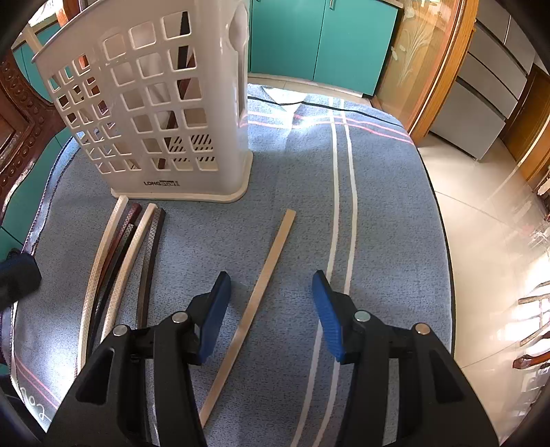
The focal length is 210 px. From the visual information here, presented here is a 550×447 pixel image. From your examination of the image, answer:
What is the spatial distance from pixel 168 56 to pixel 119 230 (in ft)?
0.42

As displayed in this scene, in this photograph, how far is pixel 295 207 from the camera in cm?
14.6

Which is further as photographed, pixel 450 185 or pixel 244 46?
pixel 450 185

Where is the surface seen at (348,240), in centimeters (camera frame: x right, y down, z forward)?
(5.0, 1.1, 13.2)

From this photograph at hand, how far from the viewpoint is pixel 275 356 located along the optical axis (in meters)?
0.10

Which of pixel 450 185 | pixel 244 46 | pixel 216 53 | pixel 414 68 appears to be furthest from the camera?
pixel 450 185

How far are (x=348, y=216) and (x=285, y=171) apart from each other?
0.06 metres

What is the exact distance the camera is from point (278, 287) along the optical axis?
0.393 ft

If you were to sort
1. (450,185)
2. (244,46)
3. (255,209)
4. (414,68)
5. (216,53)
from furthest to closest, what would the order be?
(450,185) > (414,68) > (255,209) > (244,46) > (216,53)

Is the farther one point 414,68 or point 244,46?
point 414,68

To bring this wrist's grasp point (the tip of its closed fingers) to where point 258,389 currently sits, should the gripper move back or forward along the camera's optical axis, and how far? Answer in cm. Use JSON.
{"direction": "back", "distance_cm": 4.1}

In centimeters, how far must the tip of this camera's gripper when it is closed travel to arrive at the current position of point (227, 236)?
4.2

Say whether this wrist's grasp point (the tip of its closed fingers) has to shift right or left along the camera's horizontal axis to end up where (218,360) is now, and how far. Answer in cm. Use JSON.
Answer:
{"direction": "left", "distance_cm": 3.1}

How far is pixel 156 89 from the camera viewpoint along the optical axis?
7.6 centimetres

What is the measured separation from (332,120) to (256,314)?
18.5cm

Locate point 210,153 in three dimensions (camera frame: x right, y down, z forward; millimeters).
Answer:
(-36, -41, 115)

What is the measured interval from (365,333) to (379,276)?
2.40 inches

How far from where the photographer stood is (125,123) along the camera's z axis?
3.57 inches

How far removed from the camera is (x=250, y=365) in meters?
0.10

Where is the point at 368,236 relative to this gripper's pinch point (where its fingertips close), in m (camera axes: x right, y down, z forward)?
(0.063, -0.028, 0.003)

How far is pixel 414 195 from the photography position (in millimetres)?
143

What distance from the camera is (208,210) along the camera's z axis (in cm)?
14.6

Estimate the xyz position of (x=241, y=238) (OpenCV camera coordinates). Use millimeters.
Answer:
(-20, 9, 136)

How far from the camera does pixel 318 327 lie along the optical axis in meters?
0.11

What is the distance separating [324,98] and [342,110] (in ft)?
0.09

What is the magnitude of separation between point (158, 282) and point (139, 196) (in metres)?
0.08

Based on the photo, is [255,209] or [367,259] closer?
[367,259]
